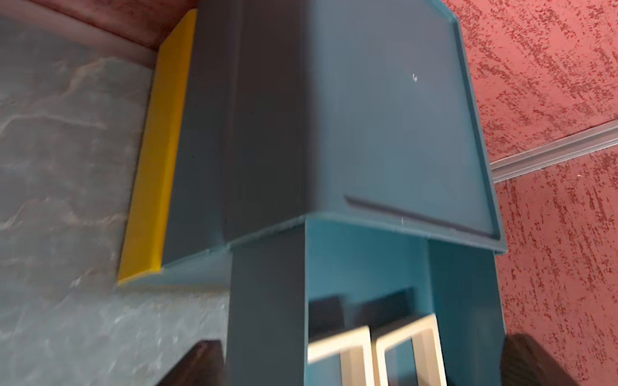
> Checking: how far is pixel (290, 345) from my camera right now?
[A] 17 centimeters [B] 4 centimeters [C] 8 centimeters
[A]
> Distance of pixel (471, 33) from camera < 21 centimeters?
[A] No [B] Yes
[A]
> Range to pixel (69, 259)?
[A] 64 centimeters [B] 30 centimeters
[B]
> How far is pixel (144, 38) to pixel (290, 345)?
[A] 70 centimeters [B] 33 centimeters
[B]
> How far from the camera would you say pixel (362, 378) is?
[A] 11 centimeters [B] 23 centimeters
[B]
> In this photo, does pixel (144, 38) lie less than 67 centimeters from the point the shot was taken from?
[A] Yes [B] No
[A]
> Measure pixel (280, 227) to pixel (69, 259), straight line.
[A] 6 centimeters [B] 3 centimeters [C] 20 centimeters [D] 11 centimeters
[C]
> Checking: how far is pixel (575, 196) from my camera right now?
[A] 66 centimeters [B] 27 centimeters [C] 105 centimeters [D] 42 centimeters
[A]
